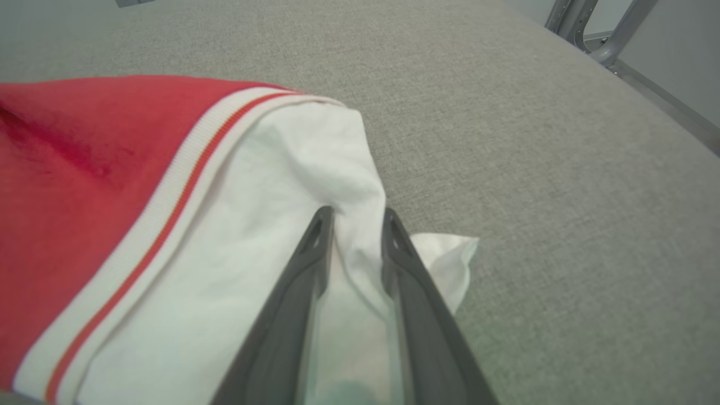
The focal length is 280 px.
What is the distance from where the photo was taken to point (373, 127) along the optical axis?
0.14m

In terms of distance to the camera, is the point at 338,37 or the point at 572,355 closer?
the point at 572,355

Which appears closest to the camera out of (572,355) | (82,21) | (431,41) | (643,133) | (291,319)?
(291,319)

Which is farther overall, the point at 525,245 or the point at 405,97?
the point at 405,97

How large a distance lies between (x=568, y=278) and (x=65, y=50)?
34.0 cm

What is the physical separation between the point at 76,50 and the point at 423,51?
251mm

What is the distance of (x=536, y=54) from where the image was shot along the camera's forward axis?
0.632 feet

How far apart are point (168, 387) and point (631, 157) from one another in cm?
22.2

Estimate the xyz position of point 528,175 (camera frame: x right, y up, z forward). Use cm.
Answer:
(8.0, 1.1, 12.8)

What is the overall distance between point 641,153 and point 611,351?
0.11 meters

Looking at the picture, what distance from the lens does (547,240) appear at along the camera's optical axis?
0.11 m

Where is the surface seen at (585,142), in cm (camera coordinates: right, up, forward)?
(12.1, 3.0, 14.2)

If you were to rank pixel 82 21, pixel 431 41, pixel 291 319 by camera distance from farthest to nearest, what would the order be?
pixel 82 21, pixel 431 41, pixel 291 319

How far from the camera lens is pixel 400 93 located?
0.16 meters

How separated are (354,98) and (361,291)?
10.6cm

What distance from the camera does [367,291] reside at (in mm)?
93

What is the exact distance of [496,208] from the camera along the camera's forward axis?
0.12 m

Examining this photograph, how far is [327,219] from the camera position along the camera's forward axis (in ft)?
0.31

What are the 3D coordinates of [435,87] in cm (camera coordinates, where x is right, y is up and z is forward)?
(4.6, 6.6, 16.2)

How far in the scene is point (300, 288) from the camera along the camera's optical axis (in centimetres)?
7.2

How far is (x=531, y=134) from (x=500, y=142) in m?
0.02

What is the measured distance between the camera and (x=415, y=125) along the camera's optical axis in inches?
5.62

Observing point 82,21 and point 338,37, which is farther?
point 82,21
